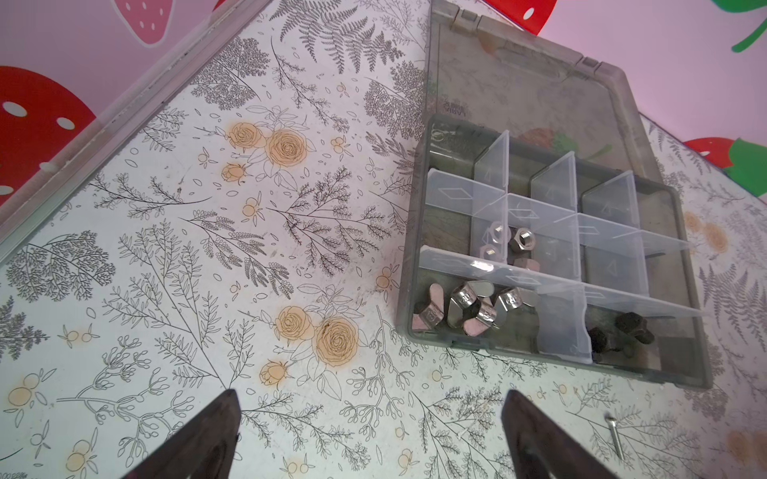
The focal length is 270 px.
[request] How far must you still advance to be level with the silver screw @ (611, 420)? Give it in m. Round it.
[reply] 0.10 meters
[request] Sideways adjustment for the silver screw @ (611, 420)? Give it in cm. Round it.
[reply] right 23 centimeters
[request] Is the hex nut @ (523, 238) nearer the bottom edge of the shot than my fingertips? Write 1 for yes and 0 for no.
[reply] 0
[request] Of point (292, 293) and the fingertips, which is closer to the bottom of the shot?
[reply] the fingertips
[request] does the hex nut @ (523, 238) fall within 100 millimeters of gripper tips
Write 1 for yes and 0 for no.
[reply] 0
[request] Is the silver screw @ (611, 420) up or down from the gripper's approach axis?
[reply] down
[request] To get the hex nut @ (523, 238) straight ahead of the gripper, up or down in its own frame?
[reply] down
